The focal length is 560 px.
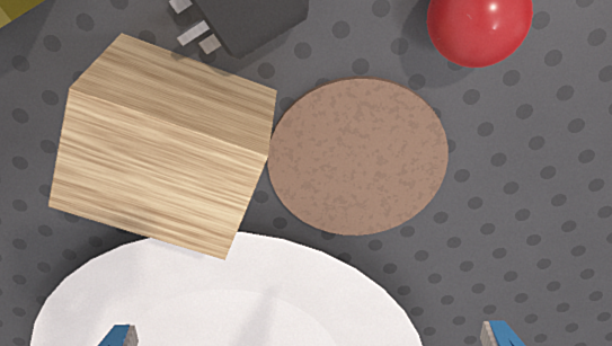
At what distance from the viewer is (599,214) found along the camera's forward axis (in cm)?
31.7

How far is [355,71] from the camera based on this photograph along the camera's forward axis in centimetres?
27.4

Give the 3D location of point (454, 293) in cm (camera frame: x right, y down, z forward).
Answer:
(9.4, 7.6, 34.9)

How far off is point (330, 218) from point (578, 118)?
139 mm

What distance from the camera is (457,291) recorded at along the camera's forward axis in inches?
13.70

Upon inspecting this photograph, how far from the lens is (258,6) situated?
0.224 metres

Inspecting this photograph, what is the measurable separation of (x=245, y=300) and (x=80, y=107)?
179mm

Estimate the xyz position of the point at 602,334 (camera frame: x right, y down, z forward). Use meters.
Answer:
(0.196, 0.106, 0.366)

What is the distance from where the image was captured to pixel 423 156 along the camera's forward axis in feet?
0.963

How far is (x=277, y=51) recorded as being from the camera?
0.269 m

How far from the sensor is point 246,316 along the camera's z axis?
0.355 m

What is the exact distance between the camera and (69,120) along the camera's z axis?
213mm

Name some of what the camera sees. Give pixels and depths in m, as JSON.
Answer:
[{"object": "block", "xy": [162, 147], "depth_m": 0.219}, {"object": "coaster", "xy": [357, 156], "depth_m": 0.294}, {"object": "ball", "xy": [479, 15], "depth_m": 0.218}]
